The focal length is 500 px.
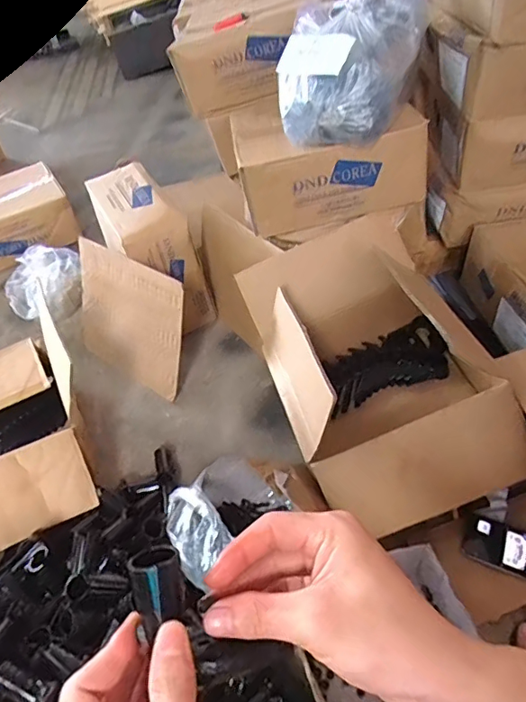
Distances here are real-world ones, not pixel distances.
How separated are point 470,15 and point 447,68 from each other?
3.25 inches

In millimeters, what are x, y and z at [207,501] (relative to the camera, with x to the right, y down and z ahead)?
(-79, 215, 725)

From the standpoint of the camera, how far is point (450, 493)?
0.72m

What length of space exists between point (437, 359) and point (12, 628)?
0.75 m

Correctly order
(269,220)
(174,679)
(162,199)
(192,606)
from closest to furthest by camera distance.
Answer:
(174,679) < (192,606) < (269,220) < (162,199)

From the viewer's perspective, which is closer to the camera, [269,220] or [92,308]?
[269,220]

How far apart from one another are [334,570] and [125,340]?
0.90 meters

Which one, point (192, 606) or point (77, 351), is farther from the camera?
point (77, 351)

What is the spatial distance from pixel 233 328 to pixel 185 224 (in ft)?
0.90

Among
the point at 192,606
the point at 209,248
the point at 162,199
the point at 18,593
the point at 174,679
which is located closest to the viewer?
the point at 174,679

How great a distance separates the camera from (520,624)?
668mm

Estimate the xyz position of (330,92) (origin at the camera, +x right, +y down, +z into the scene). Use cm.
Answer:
(10.5, -40.3, 77.6)

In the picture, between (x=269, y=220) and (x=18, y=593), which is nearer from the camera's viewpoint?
(x=18, y=593)

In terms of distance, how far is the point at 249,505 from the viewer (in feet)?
2.69

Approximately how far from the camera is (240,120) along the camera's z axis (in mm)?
1014

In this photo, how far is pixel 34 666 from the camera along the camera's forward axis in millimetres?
630

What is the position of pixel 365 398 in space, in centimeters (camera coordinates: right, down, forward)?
(18.9, 8.8, 92.6)

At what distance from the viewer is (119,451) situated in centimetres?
96.3

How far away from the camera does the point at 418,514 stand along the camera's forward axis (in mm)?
731

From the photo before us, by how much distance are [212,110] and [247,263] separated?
0.34m

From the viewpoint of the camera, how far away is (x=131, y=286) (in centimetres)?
101.5

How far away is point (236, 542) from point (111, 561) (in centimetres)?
48.7

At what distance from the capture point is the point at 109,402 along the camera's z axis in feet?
3.47
